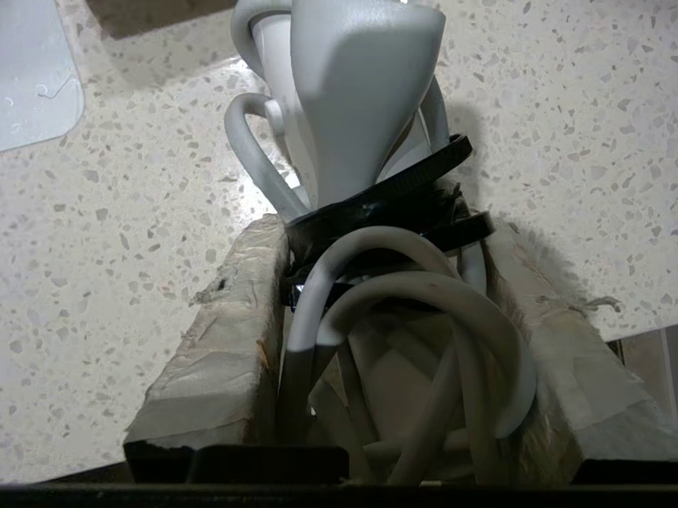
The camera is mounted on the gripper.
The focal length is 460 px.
From where the picture was taken, the spot at pixel 205,224 is about 190 mm away.
The camera is separated from the spot at pixel 217,252 by 191 mm.
The z-distance from the camera to the spot at pixel 655,101 is 186 mm.
